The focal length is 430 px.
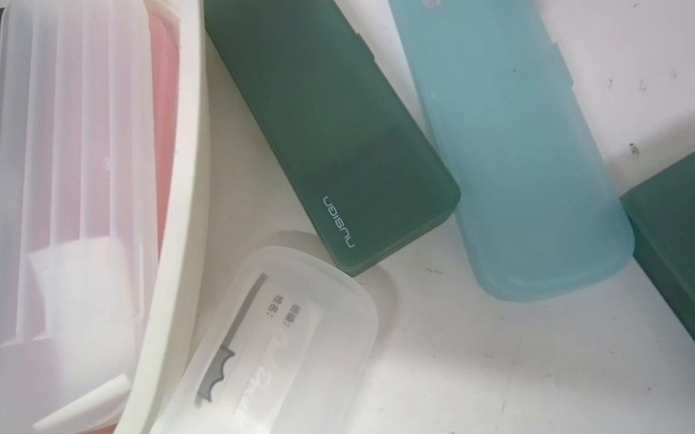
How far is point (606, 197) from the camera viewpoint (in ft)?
0.71

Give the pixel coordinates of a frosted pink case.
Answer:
(165,89)

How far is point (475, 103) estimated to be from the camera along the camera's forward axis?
232 millimetres

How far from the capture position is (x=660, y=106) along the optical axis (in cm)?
25.1

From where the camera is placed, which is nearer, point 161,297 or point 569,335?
point 161,297

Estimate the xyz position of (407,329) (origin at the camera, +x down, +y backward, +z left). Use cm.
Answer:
(5.2, -21.2, -2.9)

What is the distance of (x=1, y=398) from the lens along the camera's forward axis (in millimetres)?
162

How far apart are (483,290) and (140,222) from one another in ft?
0.55

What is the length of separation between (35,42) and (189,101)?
12.9 centimetres

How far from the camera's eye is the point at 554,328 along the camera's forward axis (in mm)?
213

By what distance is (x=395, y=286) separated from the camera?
0.22 m

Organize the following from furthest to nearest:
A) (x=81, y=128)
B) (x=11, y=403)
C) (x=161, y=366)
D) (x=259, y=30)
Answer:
(x=259, y=30), (x=81, y=128), (x=11, y=403), (x=161, y=366)

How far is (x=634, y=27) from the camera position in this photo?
0.27 meters

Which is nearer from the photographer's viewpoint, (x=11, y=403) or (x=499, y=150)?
(x=11, y=403)

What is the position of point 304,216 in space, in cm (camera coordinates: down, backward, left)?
(0.0, -22.9, 2.4)

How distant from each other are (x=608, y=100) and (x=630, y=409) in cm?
15.3

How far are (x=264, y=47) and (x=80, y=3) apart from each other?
9.9 centimetres

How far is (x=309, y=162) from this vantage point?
8.44 inches
